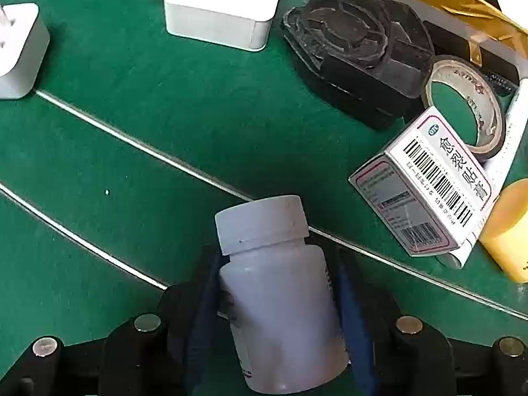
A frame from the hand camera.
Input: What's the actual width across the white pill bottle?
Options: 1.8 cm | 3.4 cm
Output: 3.4 cm
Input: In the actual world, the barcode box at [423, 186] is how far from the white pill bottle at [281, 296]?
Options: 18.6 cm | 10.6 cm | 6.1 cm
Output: 6.1 cm
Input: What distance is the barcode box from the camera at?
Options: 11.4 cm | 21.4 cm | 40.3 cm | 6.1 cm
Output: 11.4 cm
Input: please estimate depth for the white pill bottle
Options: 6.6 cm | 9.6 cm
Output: 9.6 cm
